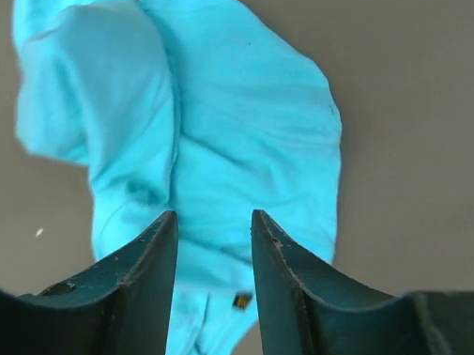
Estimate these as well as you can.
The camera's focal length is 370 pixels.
1. what's the side-to-side gap from the fingers to the cloth @ column 192, row 115
[millimetres]
That's 25 millimeters left.
2. Guess how far the cloth @ column 192, row 115 is from the lens. [millimetres]
I'd say 358 millimeters.
